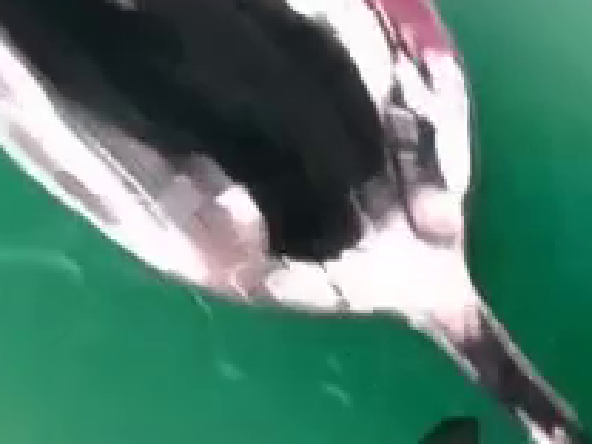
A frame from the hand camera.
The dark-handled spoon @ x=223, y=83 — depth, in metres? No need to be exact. Around 0.10m
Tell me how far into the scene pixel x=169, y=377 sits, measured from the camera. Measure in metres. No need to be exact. Around 0.12m
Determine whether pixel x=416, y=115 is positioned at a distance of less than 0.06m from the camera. No
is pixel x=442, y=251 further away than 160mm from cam No
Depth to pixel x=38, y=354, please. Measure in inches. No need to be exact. Around 5in
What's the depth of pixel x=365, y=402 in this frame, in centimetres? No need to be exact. Around 11cm
